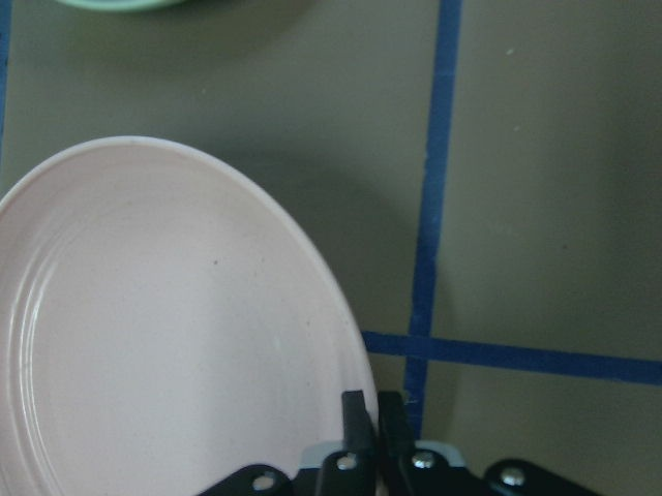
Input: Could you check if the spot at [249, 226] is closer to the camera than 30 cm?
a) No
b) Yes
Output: b
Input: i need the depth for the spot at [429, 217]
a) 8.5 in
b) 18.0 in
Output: a
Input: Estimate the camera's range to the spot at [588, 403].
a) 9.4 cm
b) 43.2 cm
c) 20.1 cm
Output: c
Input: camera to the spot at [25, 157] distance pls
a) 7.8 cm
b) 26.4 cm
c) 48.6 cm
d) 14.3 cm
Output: b
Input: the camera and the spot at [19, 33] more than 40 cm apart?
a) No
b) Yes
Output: a
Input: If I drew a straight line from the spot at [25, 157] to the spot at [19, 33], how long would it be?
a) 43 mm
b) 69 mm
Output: b
